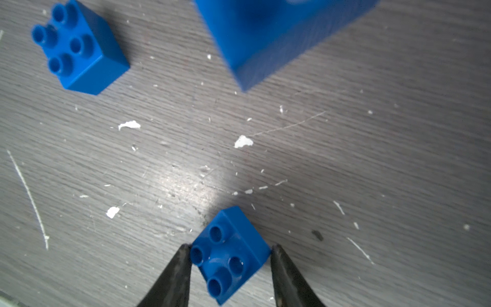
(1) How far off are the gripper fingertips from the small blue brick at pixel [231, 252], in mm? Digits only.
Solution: 14
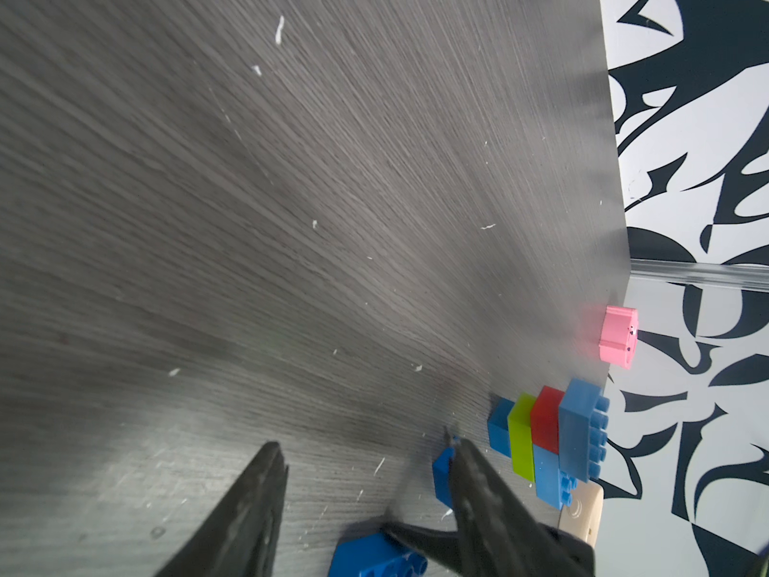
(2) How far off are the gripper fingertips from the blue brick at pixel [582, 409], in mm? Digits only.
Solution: 202
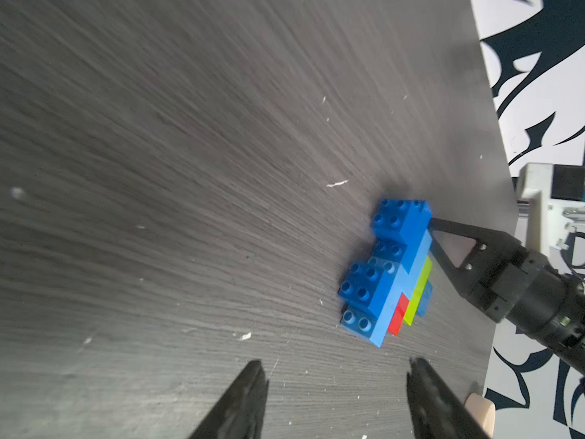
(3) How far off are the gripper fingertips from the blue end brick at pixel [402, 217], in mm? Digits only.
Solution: 156
